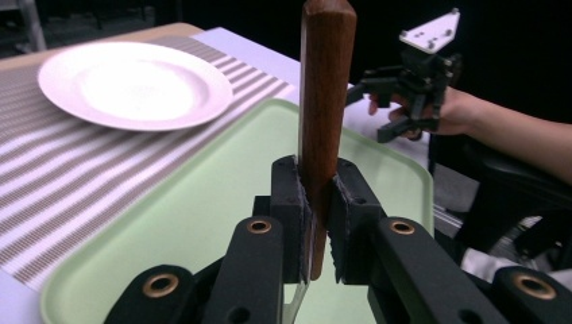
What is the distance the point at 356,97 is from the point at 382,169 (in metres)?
0.11

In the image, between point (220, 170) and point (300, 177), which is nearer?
point (300, 177)

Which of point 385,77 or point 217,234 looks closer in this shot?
point 217,234

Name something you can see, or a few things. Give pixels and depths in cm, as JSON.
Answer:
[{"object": "brown wooden handle", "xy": [327, 95], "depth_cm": 7.7}, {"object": "plate", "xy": [135, 81], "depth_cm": 39.8}]

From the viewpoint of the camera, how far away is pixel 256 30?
1.27m

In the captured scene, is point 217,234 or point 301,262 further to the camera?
point 217,234

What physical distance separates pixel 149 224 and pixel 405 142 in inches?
16.11

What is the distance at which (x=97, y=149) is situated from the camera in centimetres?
30.0

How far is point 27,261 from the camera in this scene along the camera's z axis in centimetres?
20.7

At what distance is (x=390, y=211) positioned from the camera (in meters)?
0.35

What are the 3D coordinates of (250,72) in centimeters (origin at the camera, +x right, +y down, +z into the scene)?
(-6.3, -16.3, 53.3)

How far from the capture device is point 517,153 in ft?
1.39

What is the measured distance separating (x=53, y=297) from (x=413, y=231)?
0.749 feet

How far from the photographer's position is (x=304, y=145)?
0.09m

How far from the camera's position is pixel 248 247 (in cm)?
6.2

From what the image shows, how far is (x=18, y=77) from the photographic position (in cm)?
35.0

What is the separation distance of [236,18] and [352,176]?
53.99 inches

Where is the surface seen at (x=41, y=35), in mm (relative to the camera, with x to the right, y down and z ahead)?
(-1241, -641, 1478)
